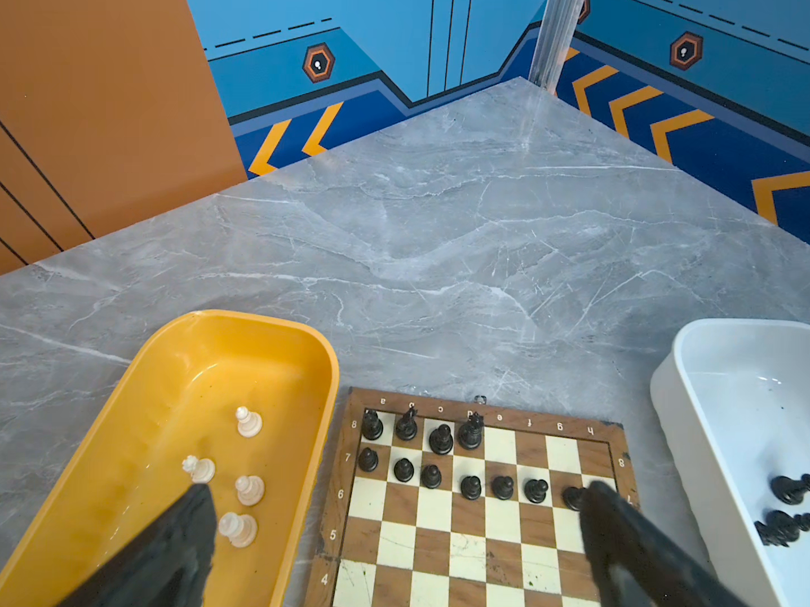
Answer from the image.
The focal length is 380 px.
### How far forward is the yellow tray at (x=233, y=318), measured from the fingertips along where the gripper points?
Approx. 22.0 cm

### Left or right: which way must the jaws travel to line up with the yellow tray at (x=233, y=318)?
Left

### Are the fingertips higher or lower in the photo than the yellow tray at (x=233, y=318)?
Lower

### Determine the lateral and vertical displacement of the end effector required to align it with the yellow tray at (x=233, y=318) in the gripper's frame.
Left by 13.8 cm / down by 8.0 cm

